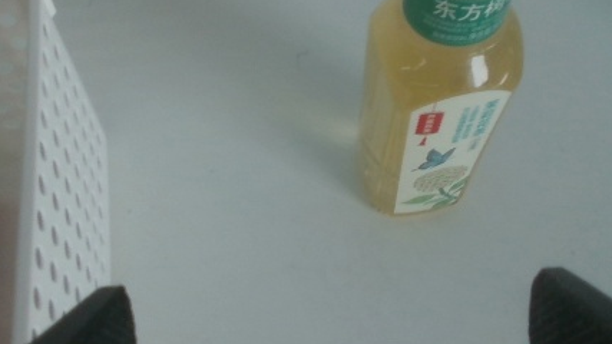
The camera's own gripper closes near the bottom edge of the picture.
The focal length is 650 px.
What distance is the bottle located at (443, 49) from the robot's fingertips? About 0.145 m.
